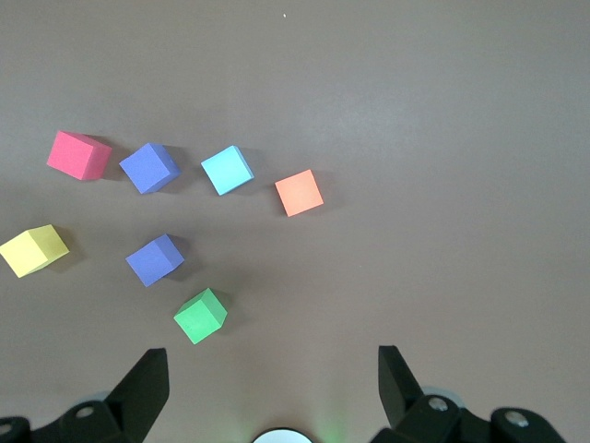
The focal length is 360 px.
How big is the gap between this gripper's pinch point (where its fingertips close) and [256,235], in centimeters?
49.3

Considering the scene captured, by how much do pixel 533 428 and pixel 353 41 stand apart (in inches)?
24.50

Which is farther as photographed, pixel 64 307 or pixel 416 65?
pixel 64 307

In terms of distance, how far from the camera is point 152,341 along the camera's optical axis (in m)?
0.684

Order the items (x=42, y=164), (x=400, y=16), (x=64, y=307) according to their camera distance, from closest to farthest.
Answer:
(x=400, y=16), (x=42, y=164), (x=64, y=307)

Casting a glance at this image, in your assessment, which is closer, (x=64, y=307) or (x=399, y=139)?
(x=399, y=139)

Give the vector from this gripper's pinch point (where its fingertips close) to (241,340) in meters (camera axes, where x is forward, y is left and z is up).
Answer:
(0.520, 0.095, -0.165)

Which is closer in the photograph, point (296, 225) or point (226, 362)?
point (296, 225)

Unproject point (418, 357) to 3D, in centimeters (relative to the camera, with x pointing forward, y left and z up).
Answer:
(69.0, -23.7, -26.1)

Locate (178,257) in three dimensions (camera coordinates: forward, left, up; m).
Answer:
(0.636, 0.212, -0.062)

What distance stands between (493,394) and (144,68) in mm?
894

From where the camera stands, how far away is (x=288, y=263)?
2.163 feet

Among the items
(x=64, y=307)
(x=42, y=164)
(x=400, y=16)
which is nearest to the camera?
(x=400, y=16)

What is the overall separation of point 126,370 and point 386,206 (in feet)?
1.938

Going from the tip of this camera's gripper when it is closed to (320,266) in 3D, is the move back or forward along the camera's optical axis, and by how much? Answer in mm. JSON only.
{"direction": "forward", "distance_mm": 496}

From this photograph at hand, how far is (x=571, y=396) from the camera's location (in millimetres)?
703

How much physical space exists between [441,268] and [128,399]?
63.5 centimetres

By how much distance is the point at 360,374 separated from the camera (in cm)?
69.5

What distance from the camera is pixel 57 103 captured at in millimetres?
614

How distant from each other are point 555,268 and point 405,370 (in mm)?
698

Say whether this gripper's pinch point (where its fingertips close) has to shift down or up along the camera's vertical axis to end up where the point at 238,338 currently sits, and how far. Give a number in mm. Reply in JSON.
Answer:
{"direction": "down", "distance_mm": 161}

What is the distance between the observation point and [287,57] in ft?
1.976

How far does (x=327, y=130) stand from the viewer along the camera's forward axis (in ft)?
2.039

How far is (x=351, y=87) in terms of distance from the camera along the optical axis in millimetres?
610

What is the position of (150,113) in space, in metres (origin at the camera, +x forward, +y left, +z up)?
(0.617, 0.254, 0.190)

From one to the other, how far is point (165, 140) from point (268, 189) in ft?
0.656

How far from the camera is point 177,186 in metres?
0.638
